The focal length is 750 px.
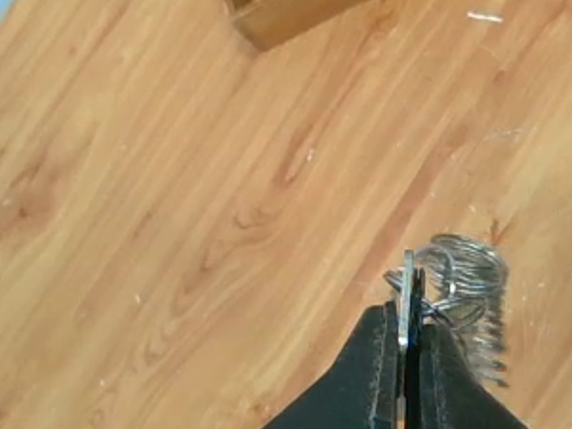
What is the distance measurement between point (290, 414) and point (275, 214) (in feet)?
1.470

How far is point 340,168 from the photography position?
1.734 feet

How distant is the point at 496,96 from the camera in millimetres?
492

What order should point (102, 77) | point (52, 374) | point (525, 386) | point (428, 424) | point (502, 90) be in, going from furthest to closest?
point (102, 77), point (52, 374), point (502, 90), point (525, 386), point (428, 424)

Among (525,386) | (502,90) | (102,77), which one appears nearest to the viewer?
(525,386)

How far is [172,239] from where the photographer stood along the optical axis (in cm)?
57.3

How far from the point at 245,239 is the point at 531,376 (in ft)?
0.736

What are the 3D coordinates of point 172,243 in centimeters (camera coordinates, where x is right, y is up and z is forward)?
(-8.2, -2.2, 57.2)

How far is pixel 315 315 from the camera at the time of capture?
0.504 meters

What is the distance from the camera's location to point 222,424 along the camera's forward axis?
20.13 inches

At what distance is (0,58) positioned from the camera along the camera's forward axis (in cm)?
71.0

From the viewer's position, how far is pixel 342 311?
1.629 ft

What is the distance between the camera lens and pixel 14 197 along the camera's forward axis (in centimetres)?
65.4

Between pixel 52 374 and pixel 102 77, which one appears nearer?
pixel 52 374

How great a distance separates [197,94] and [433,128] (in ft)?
0.647

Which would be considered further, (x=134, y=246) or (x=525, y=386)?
(x=134, y=246)

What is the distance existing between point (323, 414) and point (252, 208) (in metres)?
0.460

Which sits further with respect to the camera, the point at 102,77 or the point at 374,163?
the point at 102,77

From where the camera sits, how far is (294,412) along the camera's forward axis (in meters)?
0.094

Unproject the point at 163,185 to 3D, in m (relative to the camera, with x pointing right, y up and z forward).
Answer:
(-0.091, 0.021, 0.591)

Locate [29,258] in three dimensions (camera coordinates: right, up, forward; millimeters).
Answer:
(-200, -36, 628)

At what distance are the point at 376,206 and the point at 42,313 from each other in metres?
0.277

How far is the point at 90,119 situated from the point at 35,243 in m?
0.109
